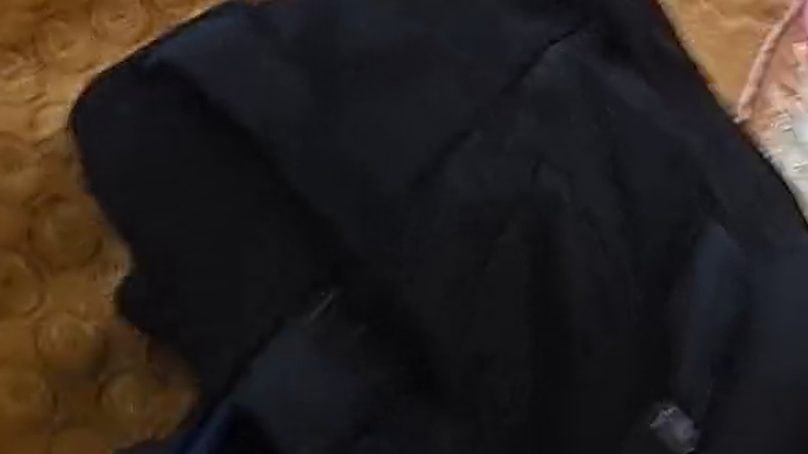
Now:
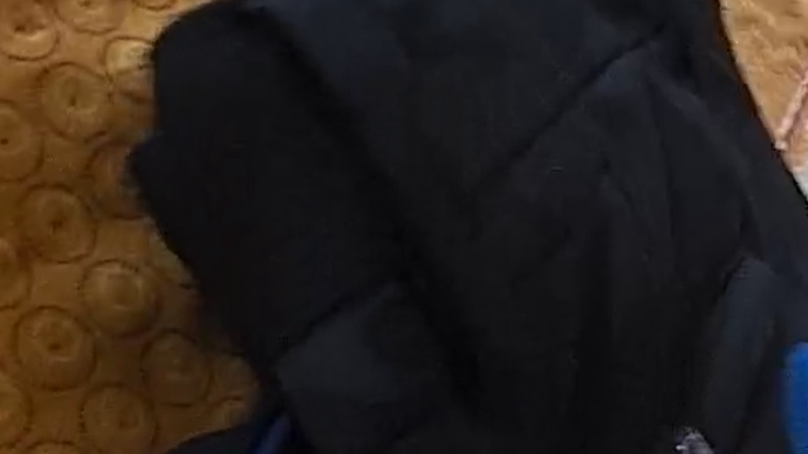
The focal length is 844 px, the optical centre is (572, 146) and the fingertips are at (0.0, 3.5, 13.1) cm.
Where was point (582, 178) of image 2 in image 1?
[518, 171]
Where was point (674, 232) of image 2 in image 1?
[625, 212]
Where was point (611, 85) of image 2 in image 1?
[541, 78]
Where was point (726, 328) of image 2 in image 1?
[693, 300]
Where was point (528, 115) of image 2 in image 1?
[454, 119]
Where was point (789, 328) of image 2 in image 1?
[761, 293]
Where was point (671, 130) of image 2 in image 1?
[612, 113]
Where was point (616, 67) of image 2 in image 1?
[546, 60]
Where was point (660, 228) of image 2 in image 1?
[609, 209]
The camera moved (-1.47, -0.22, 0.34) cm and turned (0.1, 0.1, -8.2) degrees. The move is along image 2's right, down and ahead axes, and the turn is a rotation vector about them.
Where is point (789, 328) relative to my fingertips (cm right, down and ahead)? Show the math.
Same point in image 1: (761, 293)
Lens distortion: too large to triangulate
Depth by eye: about 21.1 cm
Right of the camera: about 5.6 cm
Down from the camera: about 4.7 cm
Offset = (right, down, depth) - fingertips = (5.6, 4.7, 21.1) - (0.0, 3.5, 13.1) = (5.6, 1.2, 8.0) cm
Between the fingers? no
